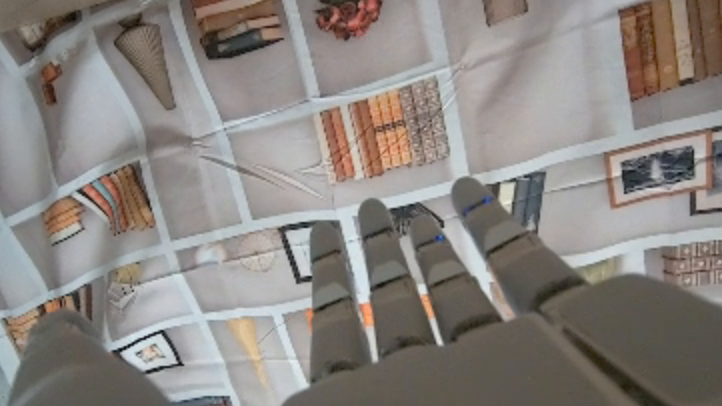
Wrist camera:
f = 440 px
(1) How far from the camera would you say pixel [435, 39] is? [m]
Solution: ~0.62m.
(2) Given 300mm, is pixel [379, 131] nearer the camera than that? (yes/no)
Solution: No.
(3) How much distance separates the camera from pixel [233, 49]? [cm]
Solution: ~67cm.
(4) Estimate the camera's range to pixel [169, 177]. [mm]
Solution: ~734mm.
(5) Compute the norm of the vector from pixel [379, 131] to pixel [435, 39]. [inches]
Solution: ~5in.
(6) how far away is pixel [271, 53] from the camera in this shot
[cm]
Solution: ~66cm.
